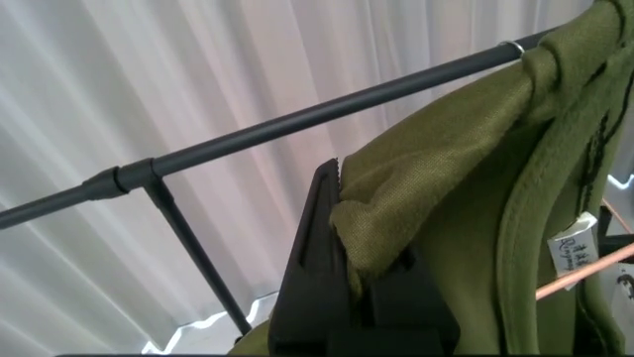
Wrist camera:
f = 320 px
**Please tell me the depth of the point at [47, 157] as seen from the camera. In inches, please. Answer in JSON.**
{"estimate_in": 35.8}

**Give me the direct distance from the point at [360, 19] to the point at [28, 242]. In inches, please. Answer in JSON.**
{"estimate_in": 49.2}

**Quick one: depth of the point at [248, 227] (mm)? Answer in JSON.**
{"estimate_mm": 1278}

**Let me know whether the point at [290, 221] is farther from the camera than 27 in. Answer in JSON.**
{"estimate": true}

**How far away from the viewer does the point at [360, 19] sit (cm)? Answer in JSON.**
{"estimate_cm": 88.1}

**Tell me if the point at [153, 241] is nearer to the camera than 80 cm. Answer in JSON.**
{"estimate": false}

